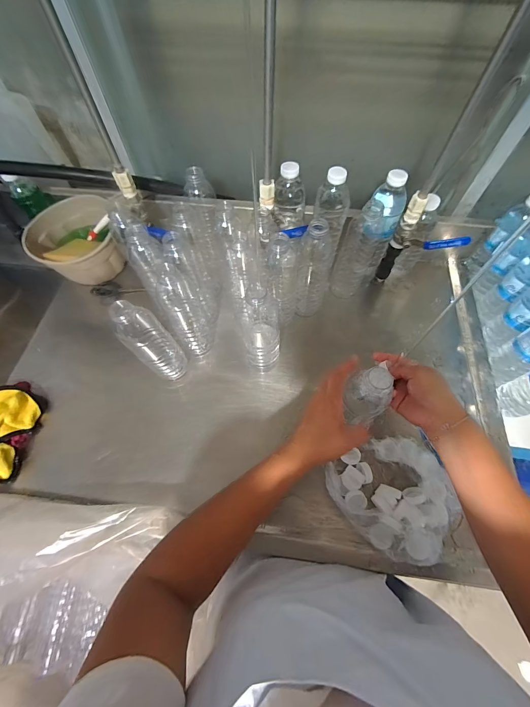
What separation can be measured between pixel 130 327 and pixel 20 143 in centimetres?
58.9

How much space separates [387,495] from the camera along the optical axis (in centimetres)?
44.1

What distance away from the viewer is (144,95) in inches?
21.83

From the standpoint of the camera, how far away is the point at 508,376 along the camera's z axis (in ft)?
1.770

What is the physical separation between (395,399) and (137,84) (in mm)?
715

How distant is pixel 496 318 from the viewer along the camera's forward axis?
1.871 feet

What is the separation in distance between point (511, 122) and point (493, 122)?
38mm

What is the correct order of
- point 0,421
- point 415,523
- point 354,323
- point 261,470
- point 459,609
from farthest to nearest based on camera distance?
point 459,609 → point 354,323 → point 0,421 → point 415,523 → point 261,470

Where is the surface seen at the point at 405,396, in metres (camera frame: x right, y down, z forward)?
(0.200, 0.061, 0.417)

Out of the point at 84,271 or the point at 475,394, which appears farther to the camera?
the point at 84,271

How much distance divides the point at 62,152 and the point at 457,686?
41.30 inches

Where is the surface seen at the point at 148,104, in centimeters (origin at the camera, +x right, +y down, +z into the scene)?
(-22.2, -47.6, 56.4)

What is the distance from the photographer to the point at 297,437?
1.257 feet

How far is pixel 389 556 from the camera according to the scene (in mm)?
407

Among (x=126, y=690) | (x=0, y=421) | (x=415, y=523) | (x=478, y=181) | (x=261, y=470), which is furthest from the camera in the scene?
(x=478, y=181)

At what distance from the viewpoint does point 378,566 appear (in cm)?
40.8

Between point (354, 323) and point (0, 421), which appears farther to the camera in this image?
point (354, 323)

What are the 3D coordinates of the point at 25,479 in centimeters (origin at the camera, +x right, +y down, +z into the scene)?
(-39.3, 20.6, 48.4)

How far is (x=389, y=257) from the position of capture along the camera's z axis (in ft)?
1.931

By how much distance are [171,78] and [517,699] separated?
2.989 ft

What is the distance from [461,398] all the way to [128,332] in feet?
1.844

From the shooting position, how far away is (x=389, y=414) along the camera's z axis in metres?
0.516

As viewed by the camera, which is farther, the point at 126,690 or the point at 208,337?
the point at 208,337
